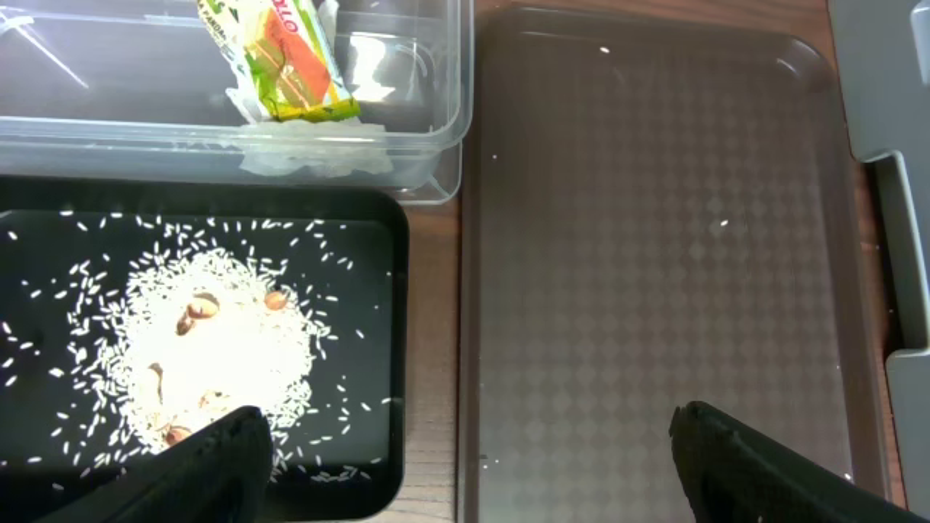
How should I move — left/right, up/down — so the gripper aims at the snack wrapper? Report lengths in centimetres. Use signs: + is right and up. Answer: -11, +7
Is the black tray near (x=53, y=246) right of the gripper or left of it? Answer: left
Advance the TCP 30 cm along its approach direction: would it remain short of the snack wrapper? Answer yes or no. Answer: No
how much further does the gripper need to advance to be level with the black tray near (x=53, y=246)
Report lengths in centimetres. Answer: 20
